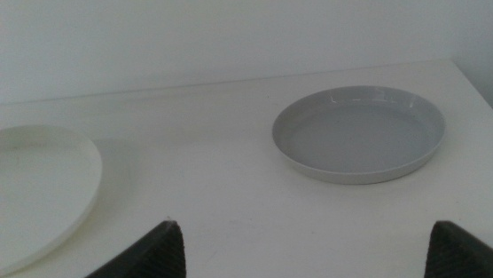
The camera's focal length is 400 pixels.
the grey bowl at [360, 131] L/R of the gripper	right
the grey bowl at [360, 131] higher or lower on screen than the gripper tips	higher
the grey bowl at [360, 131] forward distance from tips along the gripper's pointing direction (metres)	0.33
